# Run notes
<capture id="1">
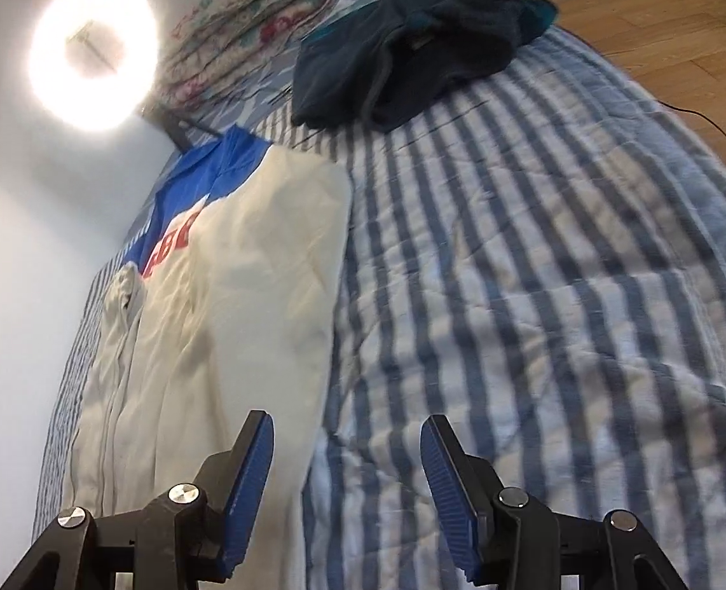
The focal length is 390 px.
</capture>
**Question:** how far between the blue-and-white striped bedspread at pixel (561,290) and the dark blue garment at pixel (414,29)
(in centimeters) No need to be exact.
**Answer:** 29 cm

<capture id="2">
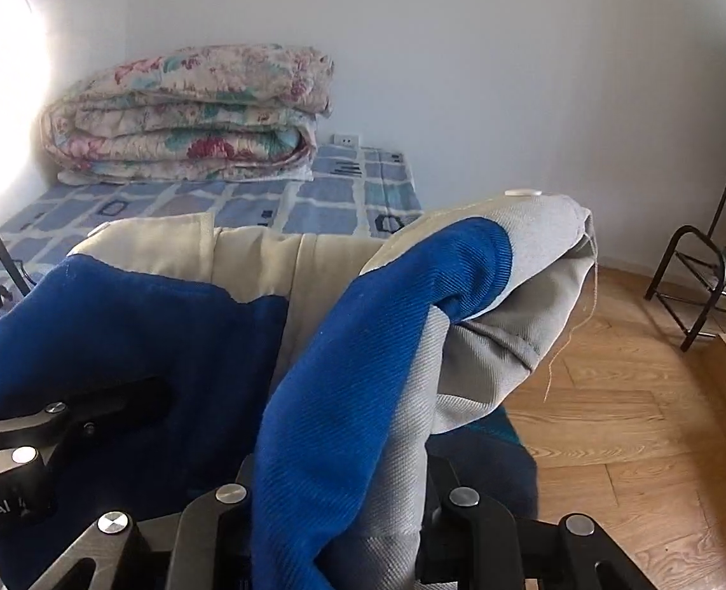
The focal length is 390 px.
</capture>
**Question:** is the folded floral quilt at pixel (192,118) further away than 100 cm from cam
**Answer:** No

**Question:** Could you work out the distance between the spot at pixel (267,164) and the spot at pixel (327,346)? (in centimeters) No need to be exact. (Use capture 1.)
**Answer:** 21 cm

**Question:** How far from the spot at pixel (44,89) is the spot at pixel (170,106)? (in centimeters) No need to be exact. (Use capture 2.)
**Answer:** 45 cm

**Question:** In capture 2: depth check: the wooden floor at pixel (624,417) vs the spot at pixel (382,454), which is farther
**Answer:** The wooden floor at pixel (624,417)

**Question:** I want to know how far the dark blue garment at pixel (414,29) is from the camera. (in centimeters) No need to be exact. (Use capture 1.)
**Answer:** 31 cm

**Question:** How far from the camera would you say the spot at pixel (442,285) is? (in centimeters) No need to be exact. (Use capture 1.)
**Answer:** 21 cm

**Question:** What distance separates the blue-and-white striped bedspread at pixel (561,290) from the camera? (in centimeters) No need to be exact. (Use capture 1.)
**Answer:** 16 cm

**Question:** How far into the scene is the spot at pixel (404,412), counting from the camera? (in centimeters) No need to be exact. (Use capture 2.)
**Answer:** 8 cm

